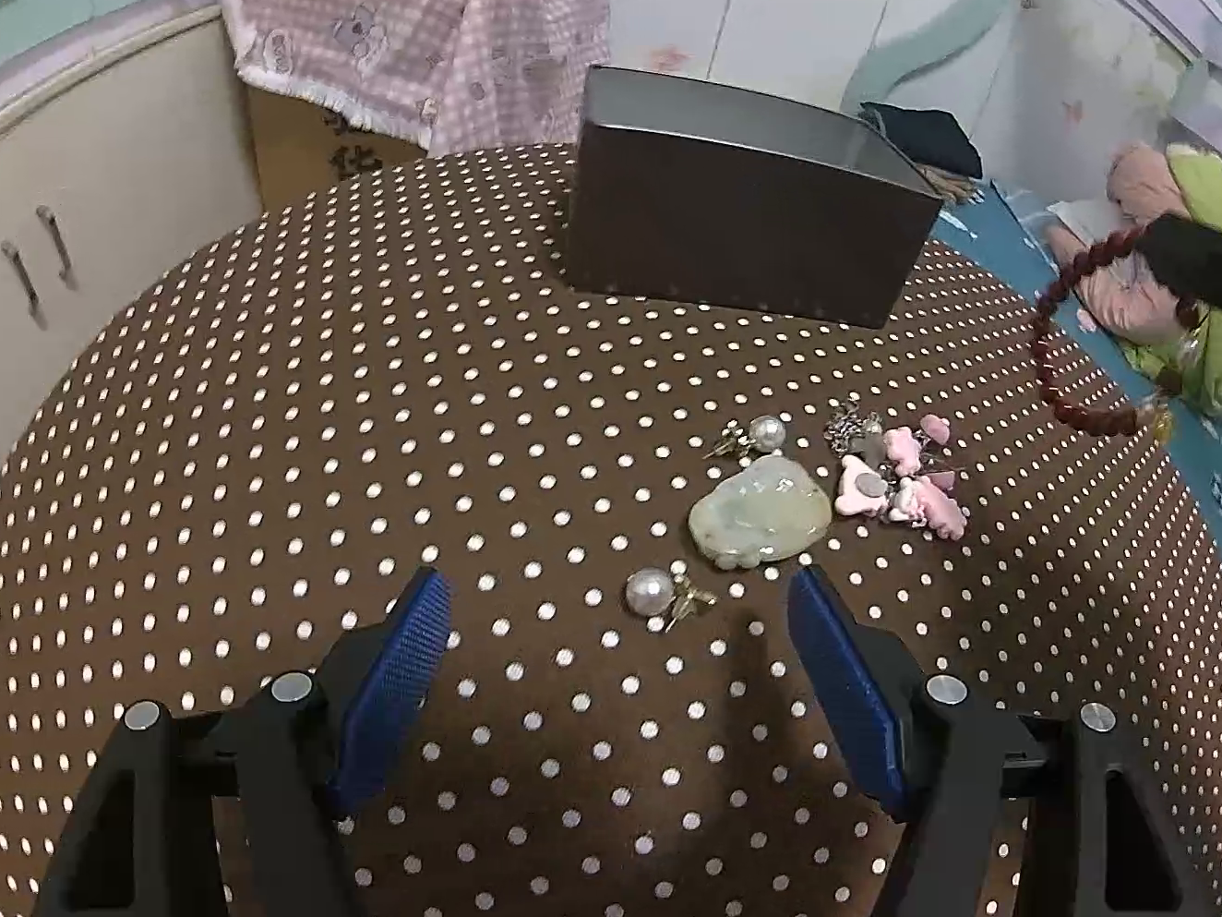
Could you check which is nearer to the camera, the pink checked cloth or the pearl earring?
The pearl earring, it seems.

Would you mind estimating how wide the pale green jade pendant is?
My estimate is 2.8 cm.

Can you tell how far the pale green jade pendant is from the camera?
Approximately 14.9 cm.

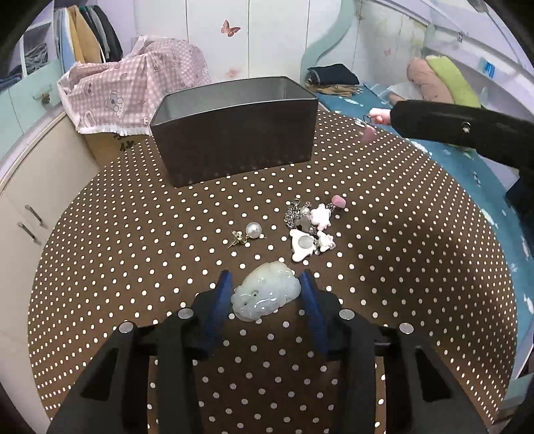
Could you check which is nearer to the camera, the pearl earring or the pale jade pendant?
The pale jade pendant, it seems.

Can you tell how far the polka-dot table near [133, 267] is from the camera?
Approximately 13.4 cm.

